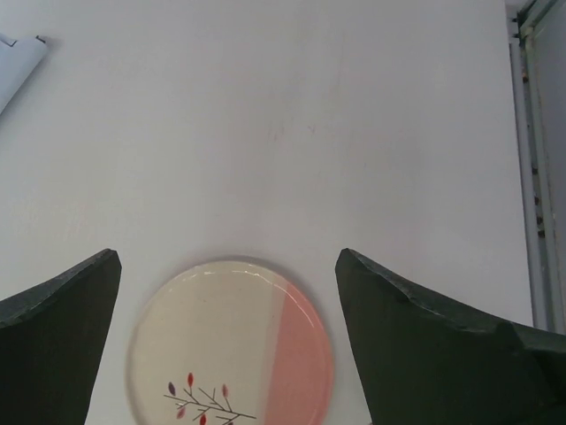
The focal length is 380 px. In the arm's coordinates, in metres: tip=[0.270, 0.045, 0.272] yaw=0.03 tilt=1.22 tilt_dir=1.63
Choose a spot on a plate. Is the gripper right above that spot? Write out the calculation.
Plate: at (230, 359)
Spot straight below the gripper: (249, 310)
Offset right in the picture ~ -0.019 m
Offset up in the picture ~ -0.047 m
Picture right, in the arm's axes = (cos(yaw), sin(yaw)) = (cos(0.03), sin(0.03)) = (1.000, 0.030)
Picture up, in the arm's axes = (-sin(yaw), cos(yaw)) = (-0.030, 1.000)
Move = offset right * picture right + offset up * picture up = -0.019 * (1.000, 0.030) + (-0.047) * (-0.030, 1.000) = (-0.018, -0.048) m
New position = tip + move = (0.270, 0.045) + (-0.018, -0.048) = (0.252, -0.003) m
Length of the move = sqrt((-0.018)**2 + (-0.048)**2) = 0.051 m
Lined up (within 0.02 m)? 0.051 >= 0.02, so no
